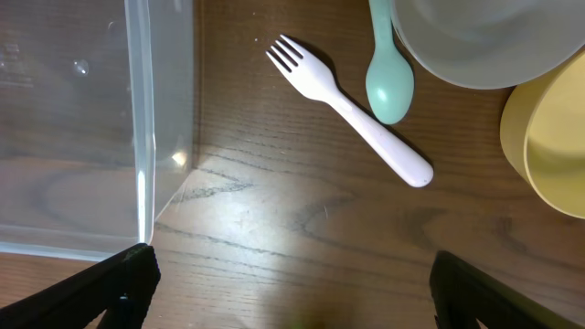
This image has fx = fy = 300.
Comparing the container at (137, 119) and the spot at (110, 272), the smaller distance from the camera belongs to the spot at (110, 272).
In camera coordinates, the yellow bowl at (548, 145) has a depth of 22.1 cm.
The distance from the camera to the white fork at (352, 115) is 22.2 cm.
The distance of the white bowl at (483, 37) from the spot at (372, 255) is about 19.0 cm.
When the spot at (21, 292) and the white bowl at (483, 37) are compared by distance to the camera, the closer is the white bowl at (483, 37).
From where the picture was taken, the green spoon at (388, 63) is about 20.6 cm away.
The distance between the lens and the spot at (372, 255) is 26.4 cm.
